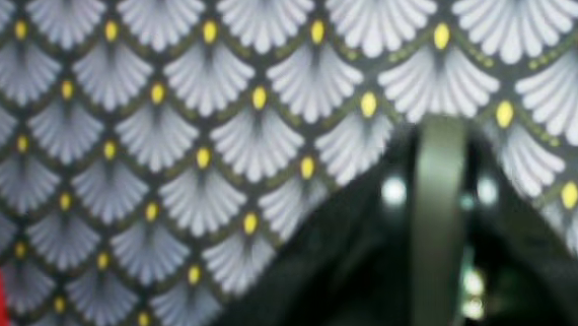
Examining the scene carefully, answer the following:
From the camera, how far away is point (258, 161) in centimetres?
18.4

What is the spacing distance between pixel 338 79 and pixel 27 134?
5.00 inches

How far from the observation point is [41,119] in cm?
22.9

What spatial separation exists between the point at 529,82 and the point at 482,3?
26 millimetres

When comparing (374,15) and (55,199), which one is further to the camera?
(55,199)

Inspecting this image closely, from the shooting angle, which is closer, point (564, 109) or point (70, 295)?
point (564, 109)

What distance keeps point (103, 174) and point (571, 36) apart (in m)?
0.164

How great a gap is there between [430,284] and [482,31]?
0.265ft

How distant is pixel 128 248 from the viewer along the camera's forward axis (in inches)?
8.44

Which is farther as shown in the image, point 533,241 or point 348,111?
point 348,111

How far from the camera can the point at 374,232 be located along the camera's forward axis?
88 mm

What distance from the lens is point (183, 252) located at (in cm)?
20.2

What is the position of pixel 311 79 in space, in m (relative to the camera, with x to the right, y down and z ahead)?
(0.008, -0.025, 0.172)

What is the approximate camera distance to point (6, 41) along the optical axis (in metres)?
0.234

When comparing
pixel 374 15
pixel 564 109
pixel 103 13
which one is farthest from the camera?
pixel 103 13

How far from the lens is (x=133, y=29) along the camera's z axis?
206mm

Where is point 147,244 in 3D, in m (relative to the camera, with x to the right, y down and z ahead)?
(-0.047, 0.029, 0.209)

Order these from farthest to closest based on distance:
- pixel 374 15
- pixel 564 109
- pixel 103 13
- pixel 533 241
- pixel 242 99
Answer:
pixel 103 13, pixel 242 99, pixel 374 15, pixel 564 109, pixel 533 241

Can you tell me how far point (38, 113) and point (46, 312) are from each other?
7.6cm

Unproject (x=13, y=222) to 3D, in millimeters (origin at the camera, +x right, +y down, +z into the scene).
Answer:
(-101, 24, 240)

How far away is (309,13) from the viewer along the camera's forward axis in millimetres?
172

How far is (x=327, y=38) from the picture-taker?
169 millimetres
